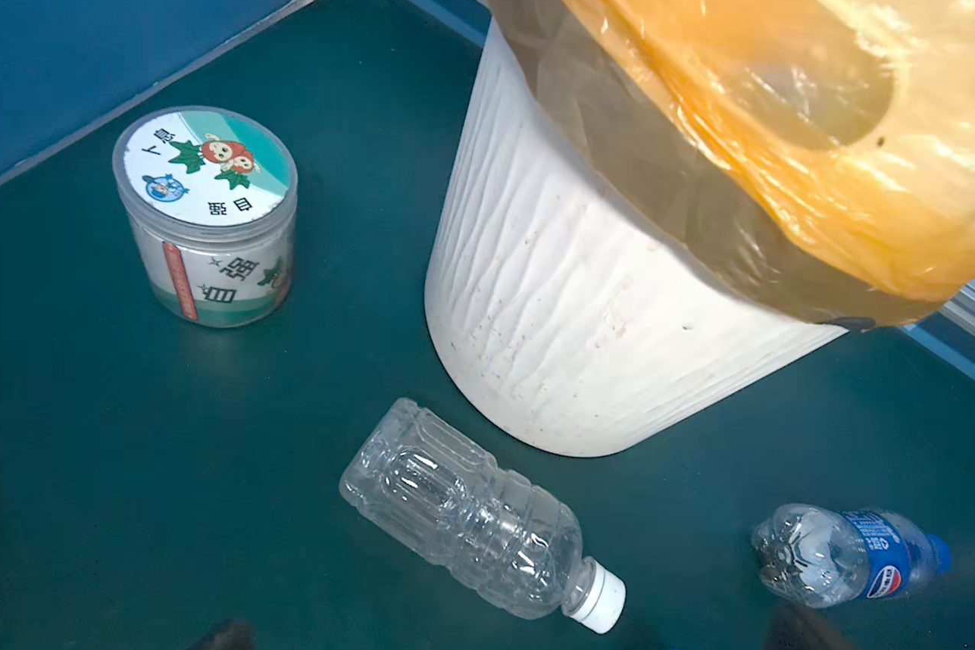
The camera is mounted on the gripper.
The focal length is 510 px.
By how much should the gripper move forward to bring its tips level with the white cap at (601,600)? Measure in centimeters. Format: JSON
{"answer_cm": 11.7}

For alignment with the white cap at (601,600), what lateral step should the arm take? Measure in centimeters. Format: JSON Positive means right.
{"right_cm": 5.2}

